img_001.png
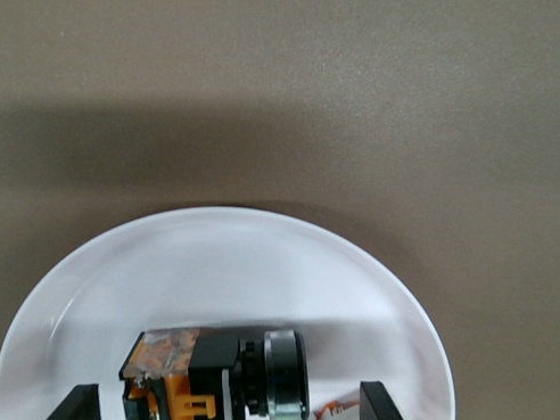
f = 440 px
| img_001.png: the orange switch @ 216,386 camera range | 5.9 in |
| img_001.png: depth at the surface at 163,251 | 6.6 in |
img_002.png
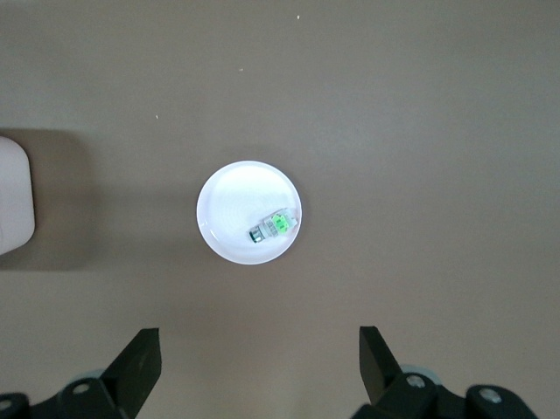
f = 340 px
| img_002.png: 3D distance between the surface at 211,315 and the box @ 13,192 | 15.3 in |
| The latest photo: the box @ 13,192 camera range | 21.4 in |
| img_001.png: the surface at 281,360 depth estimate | 6.2 in |
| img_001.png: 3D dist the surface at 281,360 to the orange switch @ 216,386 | 1.0 in |
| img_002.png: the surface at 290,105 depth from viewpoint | 23.0 in |
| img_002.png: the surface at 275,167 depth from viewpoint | 23.6 in |
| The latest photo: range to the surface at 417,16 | 22.2 in |
